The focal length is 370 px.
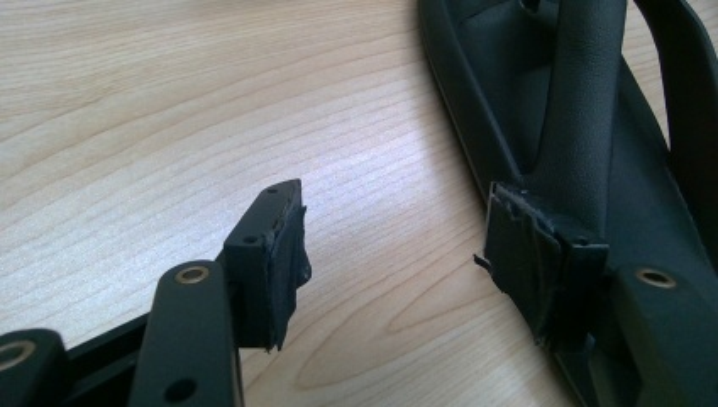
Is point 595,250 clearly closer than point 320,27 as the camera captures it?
Yes

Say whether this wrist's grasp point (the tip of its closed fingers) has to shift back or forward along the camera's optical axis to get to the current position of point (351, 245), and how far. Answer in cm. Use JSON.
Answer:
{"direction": "forward", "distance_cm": 3.9}

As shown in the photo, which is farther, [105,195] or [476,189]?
[476,189]

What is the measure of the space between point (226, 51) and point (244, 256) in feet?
0.423

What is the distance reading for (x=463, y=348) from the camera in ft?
0.487

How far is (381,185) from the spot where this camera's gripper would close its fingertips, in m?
0.053

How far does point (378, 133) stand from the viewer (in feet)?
0.563

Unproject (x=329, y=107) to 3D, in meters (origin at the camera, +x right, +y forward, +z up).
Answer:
(-0.014, 0.170, 0.044)

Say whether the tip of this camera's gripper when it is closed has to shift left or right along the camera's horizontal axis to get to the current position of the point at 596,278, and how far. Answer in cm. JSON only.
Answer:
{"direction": "right", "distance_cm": 3.7}

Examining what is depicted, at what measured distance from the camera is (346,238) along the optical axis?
0.496 feet

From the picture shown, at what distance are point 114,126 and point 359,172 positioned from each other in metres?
0.099

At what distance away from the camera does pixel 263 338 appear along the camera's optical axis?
0.250 feet

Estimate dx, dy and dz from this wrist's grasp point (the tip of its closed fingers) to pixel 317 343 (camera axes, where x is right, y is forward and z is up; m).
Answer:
(-0.025, 0.024, -0.049)

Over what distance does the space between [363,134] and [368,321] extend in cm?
8.2

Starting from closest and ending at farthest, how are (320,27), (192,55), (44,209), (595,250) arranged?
(595,250) → (44,209) → (192,55) → (320,27)

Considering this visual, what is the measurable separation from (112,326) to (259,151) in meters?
0.081

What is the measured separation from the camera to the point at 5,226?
0.402ft

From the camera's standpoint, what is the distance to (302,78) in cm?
17.1

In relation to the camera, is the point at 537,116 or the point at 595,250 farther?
the point at 537,116

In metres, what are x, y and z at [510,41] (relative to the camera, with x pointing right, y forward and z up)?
(0.079, 0.191, 0.085)

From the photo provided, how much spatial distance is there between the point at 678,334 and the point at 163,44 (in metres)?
0.191

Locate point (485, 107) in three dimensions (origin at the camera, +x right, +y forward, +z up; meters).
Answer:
(0.056, 0.162, 0.042)

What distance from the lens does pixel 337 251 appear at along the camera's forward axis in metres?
0.148

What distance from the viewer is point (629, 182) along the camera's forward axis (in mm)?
175

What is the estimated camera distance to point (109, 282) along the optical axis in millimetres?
125

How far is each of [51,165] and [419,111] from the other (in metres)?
0.153

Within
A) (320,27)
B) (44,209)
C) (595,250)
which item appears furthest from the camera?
(320,27)
